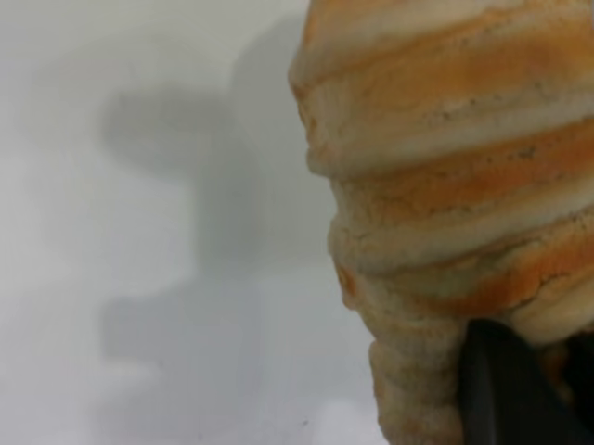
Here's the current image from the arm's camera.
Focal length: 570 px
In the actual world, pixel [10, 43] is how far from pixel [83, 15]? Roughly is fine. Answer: 1 in or so.
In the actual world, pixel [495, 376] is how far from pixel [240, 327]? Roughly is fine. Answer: 5 in or so.
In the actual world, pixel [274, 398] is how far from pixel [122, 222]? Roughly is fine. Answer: 4 in or so.
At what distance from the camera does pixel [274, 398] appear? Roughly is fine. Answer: I'd estimate 9 in.
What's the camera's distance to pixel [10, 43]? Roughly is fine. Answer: Depth: 8 in.
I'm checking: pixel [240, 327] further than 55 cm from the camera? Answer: no
